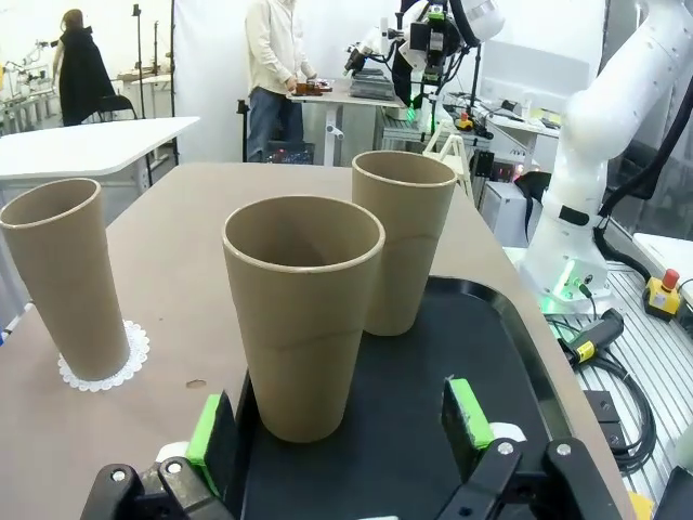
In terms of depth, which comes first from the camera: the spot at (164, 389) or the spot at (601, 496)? the spot at (601, 496)
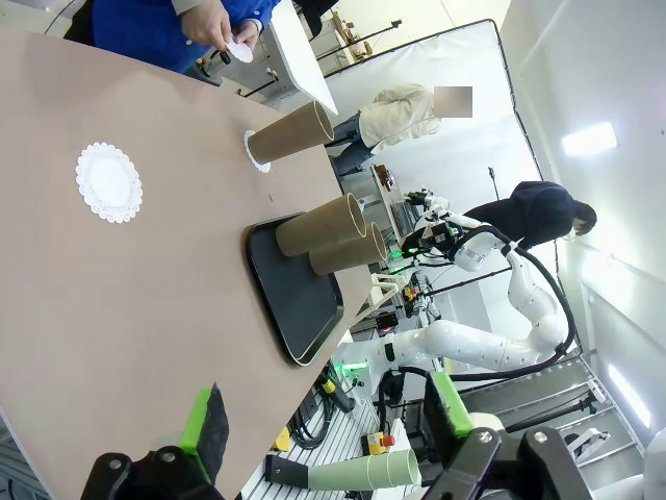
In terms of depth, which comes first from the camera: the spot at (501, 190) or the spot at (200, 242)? the spot at (200, 242)
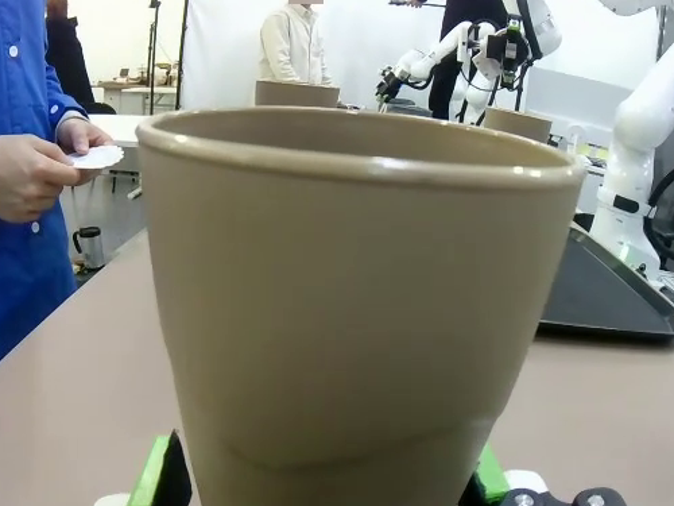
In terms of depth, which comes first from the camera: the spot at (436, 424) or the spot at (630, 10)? the spot at (436, 424)
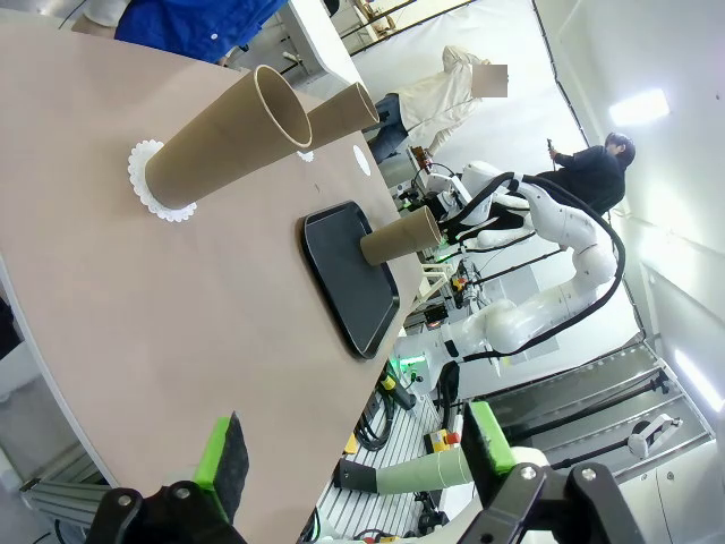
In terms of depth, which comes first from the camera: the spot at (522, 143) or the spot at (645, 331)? the spot at (522, 143)
